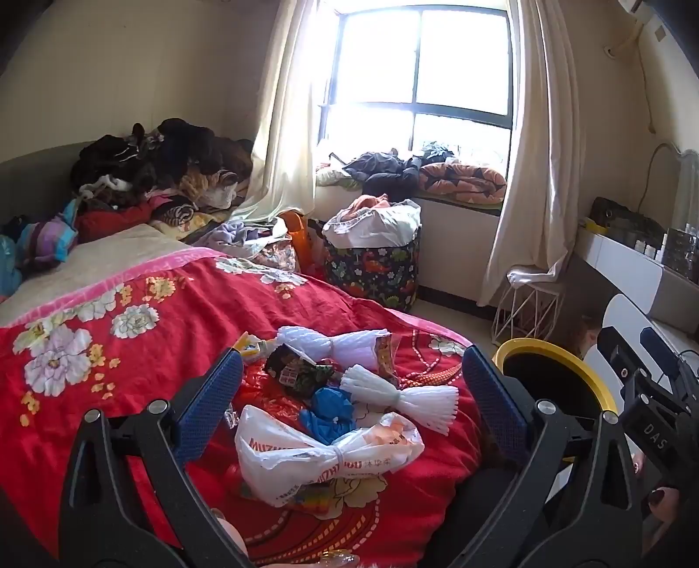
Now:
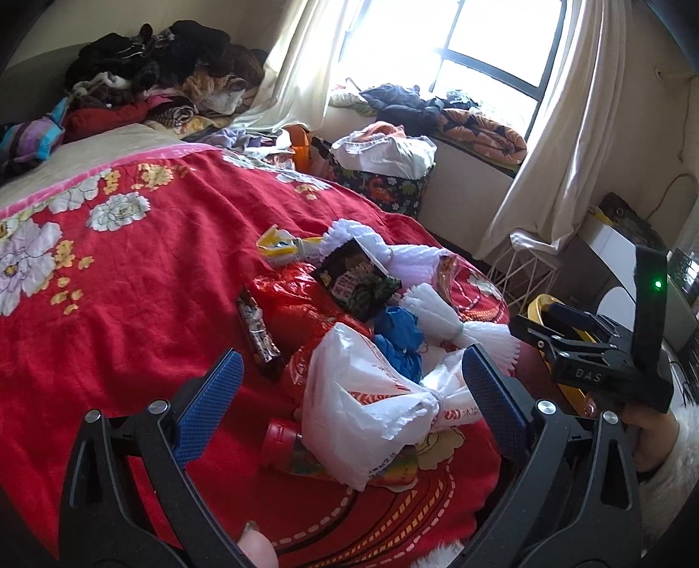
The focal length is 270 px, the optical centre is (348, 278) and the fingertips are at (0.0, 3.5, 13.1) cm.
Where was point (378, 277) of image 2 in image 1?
[309, 367]
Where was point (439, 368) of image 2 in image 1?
[357, 430]
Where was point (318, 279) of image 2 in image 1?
[268, 373]
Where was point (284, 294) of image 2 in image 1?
[245, 385]
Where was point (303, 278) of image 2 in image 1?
[259, 373]
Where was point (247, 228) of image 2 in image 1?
[228, 334]
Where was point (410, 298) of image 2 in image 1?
[344, 378]
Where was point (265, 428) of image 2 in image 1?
[230, 470]
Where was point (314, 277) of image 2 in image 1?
[266, 372]
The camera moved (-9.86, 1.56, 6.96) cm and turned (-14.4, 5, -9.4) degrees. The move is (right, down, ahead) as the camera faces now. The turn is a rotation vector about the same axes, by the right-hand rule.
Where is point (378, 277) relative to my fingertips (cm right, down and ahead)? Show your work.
In image 1: (309, 367)
Lens distortion: small
With the camera's turn undone = (309, 367) rotated by (14.4, -5, 9.4) degrees = (279, 288)
Disparity in x = 279 - 378 = -99 px
Pixels from centre = 279 - 348 = -69 px
Depth = (focal length × move right - pixels from centre × move ahead) / disparity = (270 × (-9.86) - (-69) × 6.96) / (-99) = (-2662.2 - (-480.24)) / (-99) = -2181.96 / (-99) = 22.0 cm
Right of the camera = (x - centre x) × depth / focal length = (378 - 348) × 22.0 / 270 = 2.4 cm
Down from the camera = (y - centre y) × depth / focal length = (277 - 278) × 22.0 / 270 = -0.1 cm
From the fingertips = (right, down, depth) - fingertips = (2.4, -0.1, 22.0) - (0.0, 3.5, 13.1) = (2.4, -3.6, 8.9) cm
Is that point where the fingertips would close? no
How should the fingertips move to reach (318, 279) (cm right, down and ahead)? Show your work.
In image 1: (268, 373)
Lens distortion: too large to triangulate
Depth by eye ≈ 20.8 cm
Right of the camera = (x - centre x) × depth / focal length = (318 - 348) × 20.8 / 270 = -2.3 cm
Down from the camera = (y - centre y) × depth / focal length = (279 - 278) × 20.8 / 270 = 0.1 cm
From the fingertips = (right, down, depth) - fingertips = (-2.3, 0.1, 20.8) - (0.0, 3.5, 13.1) = (-2.3, -3.4, 7.7) cm
Is that point where the fingertips would close? no
